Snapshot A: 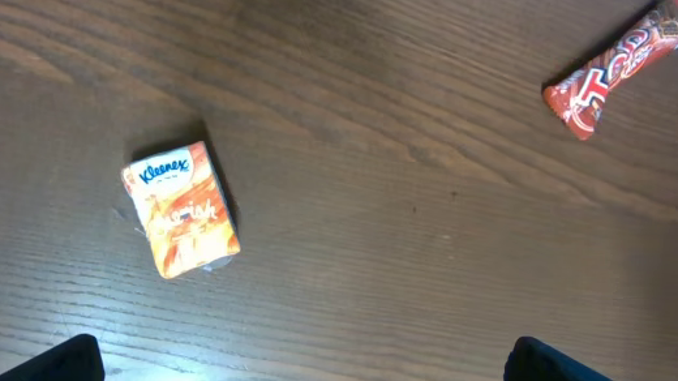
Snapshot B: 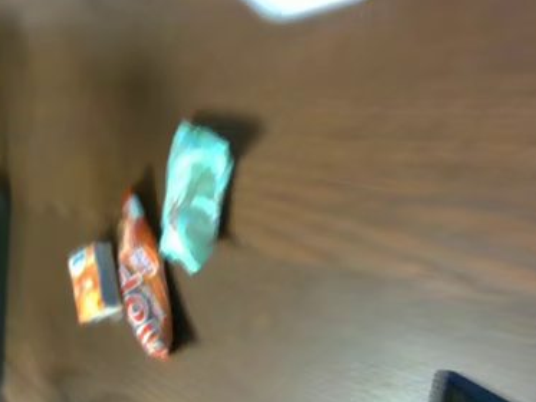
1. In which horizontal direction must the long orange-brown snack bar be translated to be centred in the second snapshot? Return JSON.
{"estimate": "right"}
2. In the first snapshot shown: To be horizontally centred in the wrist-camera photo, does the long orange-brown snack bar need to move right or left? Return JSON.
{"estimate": "left"}
